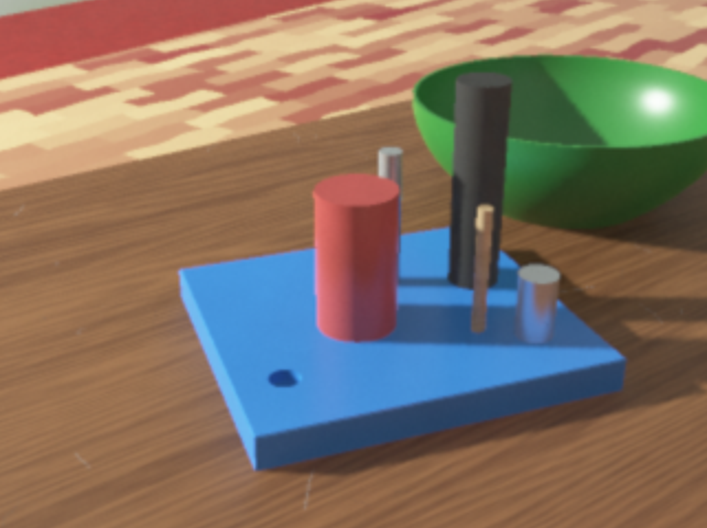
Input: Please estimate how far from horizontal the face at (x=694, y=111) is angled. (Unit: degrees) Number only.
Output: 69
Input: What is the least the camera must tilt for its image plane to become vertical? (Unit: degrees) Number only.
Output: 26
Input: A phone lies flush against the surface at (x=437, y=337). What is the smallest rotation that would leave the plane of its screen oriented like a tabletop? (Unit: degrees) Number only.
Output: 0
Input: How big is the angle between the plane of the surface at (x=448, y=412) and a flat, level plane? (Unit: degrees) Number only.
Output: 90
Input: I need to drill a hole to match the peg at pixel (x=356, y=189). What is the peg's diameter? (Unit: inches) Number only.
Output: 1
